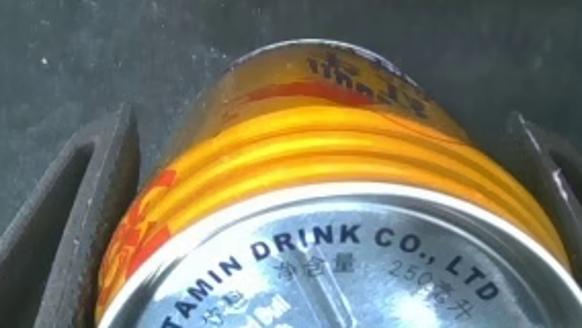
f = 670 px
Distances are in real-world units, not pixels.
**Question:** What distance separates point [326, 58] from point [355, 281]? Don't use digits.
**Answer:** Six centimetres.

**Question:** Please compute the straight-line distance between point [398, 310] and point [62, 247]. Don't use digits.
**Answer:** Five centimetres.

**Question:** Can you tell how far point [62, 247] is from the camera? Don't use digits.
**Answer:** Nine centimetres.

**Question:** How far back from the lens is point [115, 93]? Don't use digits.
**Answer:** Fifteen centimetres.

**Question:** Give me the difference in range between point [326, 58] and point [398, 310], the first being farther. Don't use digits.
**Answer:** Five centimetres.

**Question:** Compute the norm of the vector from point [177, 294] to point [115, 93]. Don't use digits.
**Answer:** Eight centimetres.

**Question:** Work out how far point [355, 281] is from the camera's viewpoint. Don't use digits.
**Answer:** Eight centimetres.

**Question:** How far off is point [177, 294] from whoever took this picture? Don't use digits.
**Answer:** Eight centimetres.

